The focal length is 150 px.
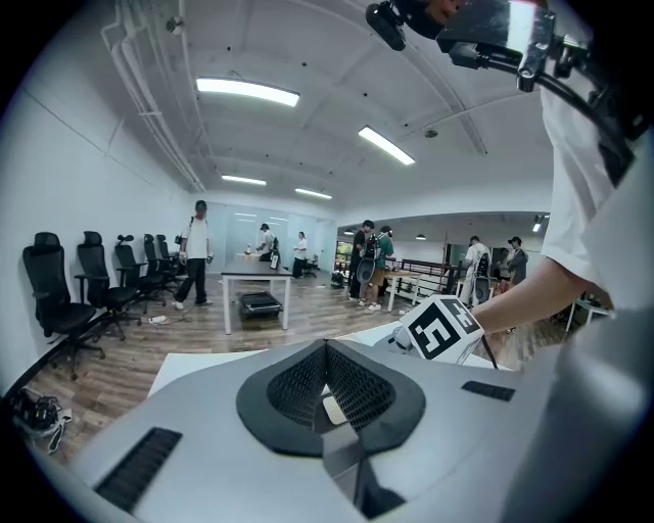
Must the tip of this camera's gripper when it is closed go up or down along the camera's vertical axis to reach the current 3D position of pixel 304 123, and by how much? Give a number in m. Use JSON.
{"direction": "up", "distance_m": 3.117}

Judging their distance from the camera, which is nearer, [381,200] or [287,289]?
[287,289]

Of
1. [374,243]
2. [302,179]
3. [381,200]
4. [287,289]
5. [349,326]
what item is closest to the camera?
[287,289]

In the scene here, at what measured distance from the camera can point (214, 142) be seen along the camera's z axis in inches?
118.30

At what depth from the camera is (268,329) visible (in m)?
1.92

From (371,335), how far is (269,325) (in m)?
1.88

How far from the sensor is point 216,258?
186.03 inches

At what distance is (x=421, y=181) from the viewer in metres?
3.41

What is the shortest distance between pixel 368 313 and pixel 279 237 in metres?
4.38

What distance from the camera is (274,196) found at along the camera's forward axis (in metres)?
5.47

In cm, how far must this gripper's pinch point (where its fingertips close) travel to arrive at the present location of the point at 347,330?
225.1

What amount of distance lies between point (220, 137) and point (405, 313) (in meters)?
6.14

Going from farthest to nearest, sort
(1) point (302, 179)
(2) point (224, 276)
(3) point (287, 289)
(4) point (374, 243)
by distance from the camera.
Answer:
(1) point (302, 179) → (4) point (374, 243) → (3) point (287, 289) → (2) point (224, 276)

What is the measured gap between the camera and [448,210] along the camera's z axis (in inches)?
115.87

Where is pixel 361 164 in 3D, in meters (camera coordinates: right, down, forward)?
(1.047, -3.042, 4.212)

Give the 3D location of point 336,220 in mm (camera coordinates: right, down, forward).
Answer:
(428, -1947, 6685)

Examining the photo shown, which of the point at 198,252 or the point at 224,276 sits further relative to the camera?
the point at 198,252

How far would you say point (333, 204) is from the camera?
6585mm

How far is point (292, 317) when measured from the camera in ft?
7.88

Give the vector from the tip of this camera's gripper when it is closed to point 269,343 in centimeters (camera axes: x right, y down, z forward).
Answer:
(-67.7, 87.2, 150.8)

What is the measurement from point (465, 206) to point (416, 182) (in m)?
1.47

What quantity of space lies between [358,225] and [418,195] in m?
2.52

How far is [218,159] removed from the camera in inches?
142.97

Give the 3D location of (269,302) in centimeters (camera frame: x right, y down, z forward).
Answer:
(-92.2, 62.2, 234.7)

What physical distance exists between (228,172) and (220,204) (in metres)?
1.22

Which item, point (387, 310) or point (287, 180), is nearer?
point (387, 310)

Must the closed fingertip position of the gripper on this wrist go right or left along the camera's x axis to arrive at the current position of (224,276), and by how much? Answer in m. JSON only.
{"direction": "left", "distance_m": 1.127}
